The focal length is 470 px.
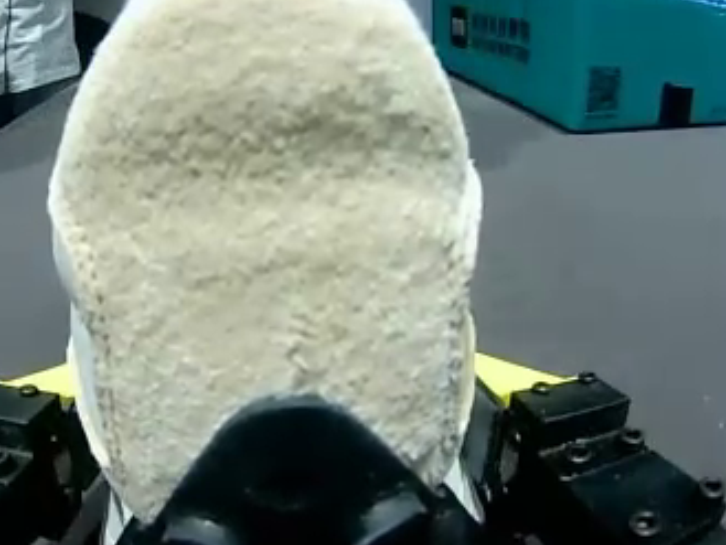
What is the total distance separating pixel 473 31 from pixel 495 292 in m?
0.45

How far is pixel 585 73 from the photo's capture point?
0.35m

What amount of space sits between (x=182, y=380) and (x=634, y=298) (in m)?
0.20

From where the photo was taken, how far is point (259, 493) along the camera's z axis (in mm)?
56

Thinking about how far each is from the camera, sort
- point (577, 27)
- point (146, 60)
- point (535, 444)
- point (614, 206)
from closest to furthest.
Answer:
point (146, 60) → point (535, 444) → point (614, 206) → point (577, 27)

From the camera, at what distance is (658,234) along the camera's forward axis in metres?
0.23

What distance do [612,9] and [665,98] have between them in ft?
0.40

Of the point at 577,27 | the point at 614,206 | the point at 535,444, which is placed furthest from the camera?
the point at 577,27

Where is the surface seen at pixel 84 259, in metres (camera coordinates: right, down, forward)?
(-0.035, -0.001, 0.053)

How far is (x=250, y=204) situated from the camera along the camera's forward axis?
0.180ft

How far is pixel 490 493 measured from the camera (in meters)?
0.09

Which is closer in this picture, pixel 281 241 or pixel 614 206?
pixel 281 241

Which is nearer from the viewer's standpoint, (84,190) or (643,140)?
(84,190)

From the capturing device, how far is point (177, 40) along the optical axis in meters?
0.05

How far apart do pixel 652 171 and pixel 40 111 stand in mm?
712

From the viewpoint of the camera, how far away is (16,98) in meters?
0.80

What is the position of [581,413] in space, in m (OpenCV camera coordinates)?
(0.040, 0.027, 0.076)

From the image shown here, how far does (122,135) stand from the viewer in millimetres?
50

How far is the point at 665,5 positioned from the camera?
0.33 meters

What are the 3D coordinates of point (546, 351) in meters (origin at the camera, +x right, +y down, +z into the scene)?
(0.069, 0.031, 0.165)

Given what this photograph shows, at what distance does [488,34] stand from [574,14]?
6.60 inches

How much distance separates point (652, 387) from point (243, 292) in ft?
0.51

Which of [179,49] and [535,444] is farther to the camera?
[535,444]
